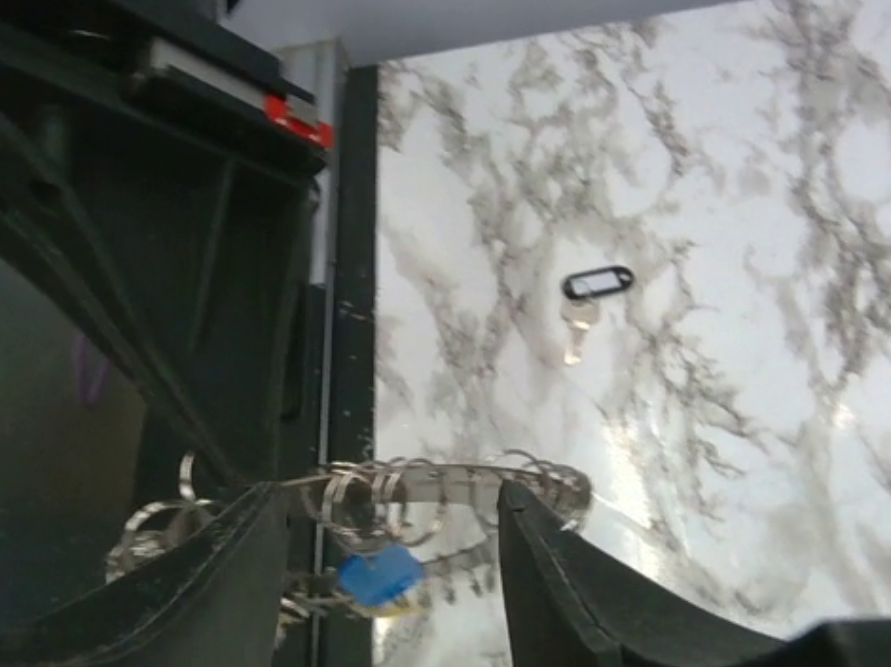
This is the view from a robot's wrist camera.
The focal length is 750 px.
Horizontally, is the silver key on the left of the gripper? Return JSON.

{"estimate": false}

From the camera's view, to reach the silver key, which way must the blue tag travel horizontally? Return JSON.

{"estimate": "right"}

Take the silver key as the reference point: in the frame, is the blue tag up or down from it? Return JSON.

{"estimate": "down"}

